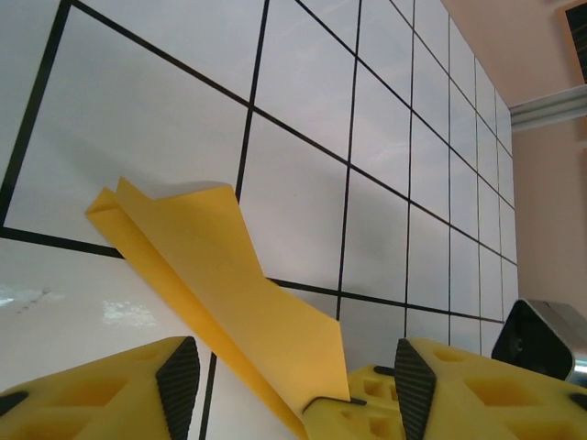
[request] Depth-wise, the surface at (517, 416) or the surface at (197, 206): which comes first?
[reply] the surface at (517, 416)
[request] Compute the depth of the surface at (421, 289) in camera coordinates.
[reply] approx. 35.4 centimetres
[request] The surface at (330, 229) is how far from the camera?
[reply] approx. 26.1 centimetres
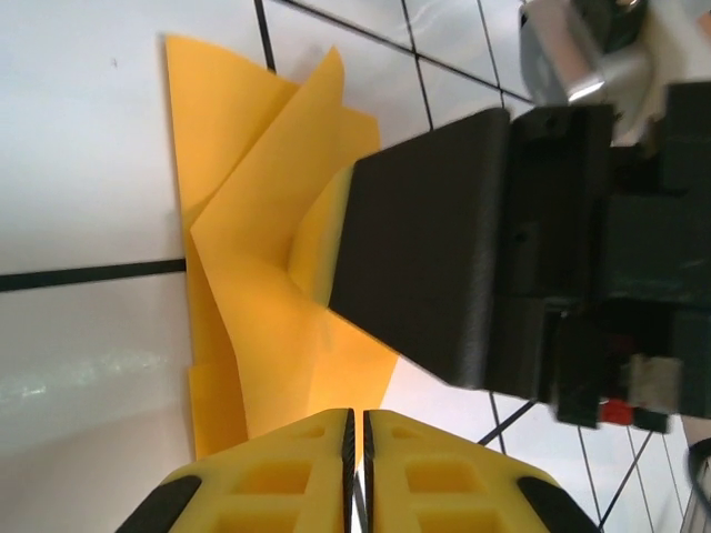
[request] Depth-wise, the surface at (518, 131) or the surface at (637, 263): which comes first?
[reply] the surface at (637, 263)
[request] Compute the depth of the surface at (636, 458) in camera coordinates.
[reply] approx. 36.3 centimetres
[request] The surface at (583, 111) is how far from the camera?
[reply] approx. 8.9 centimetres
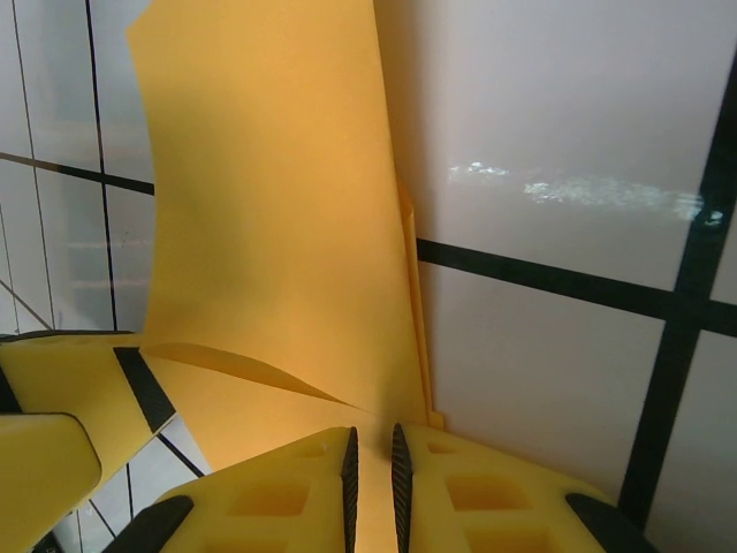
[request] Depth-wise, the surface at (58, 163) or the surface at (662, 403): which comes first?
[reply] the surface at (662, 403)
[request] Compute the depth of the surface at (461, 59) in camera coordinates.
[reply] approx. 7.3 centimetres
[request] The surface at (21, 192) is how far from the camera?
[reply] approx. 27.4 centimetres
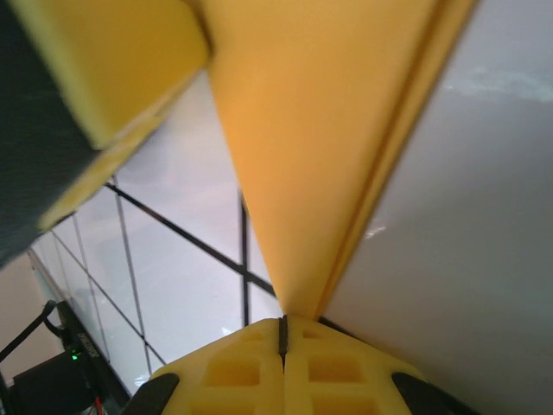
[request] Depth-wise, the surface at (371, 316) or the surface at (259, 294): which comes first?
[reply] the surface at (371, 316)
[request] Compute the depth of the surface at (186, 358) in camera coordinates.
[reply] approx. 6.9 centimetres
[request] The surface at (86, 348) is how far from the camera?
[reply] approx. 34.7 centimetres
